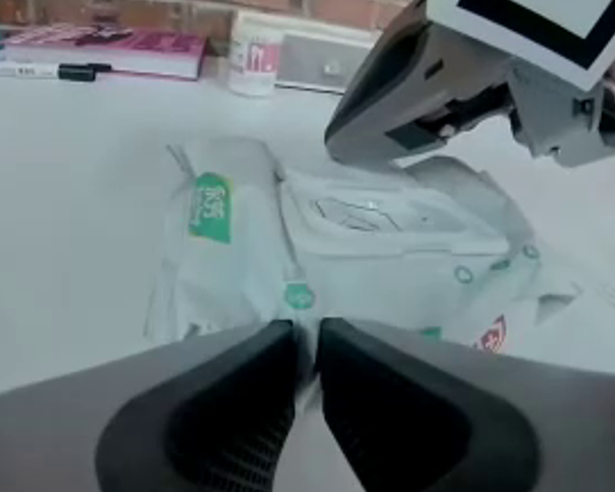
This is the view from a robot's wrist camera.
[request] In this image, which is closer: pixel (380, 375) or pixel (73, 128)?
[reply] Pixel (380, 375).
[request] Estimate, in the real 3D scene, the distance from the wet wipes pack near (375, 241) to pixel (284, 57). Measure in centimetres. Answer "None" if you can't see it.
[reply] About 31.6 cm.
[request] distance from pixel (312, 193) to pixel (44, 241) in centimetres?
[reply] About 12.7 cm.
